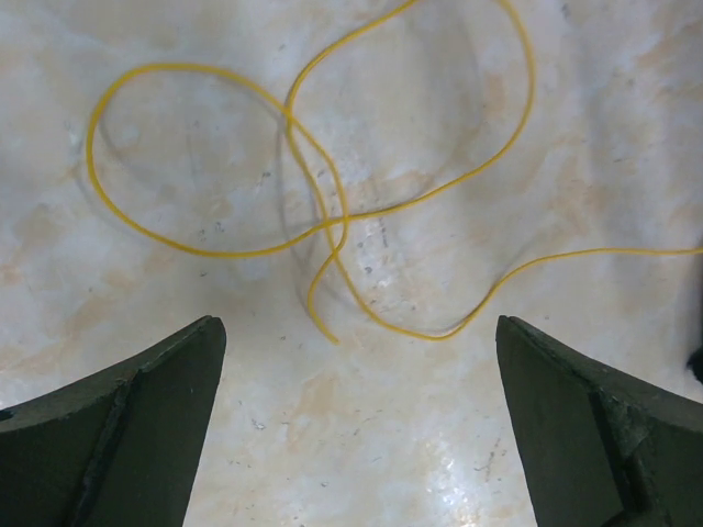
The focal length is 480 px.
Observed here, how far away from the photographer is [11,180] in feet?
0.530

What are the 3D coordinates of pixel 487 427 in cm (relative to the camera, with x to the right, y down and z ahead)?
(7.3, 8.8, 25.3)

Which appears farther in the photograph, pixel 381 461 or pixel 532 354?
pixel 381 461

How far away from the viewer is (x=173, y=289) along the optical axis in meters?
0.186

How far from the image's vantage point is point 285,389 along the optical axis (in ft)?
0.687

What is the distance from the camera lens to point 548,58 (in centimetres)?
22.7

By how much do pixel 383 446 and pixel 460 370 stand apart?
2.12 inches

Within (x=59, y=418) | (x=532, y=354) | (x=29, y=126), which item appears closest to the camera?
(x=59, y=418)

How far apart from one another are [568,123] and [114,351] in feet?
0.765

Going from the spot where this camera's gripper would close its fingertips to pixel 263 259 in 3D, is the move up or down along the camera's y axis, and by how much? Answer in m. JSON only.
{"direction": "up", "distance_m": 0.021}

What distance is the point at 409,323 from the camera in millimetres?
225

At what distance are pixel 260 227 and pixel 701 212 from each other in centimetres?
26.6

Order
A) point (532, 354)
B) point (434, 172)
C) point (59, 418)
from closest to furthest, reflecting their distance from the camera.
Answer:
point (59, 418), point (532, 354), point (434, 172)

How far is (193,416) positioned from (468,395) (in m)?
0.162

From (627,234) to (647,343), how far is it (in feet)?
0.240

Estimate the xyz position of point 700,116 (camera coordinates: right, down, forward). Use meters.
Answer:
(0.202, -0.085, 0.269)

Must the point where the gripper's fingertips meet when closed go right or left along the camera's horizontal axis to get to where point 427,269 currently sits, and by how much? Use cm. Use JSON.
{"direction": "right", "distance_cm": 3.4}

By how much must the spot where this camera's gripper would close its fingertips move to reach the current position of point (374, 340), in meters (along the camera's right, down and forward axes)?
(0.008, 0.017, 0.071)

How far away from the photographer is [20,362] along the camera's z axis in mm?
172

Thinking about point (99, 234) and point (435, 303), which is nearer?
point (99, 234)

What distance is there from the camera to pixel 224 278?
192 millimetres

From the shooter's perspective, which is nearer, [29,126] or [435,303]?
[29,126]

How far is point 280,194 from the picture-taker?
19.4 cm

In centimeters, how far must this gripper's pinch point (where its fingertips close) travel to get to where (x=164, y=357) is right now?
6.2

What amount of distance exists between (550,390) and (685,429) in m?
0.042

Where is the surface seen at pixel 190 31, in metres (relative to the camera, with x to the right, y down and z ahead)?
(-0.058, -0.084, 0.172)

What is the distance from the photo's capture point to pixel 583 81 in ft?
0.776
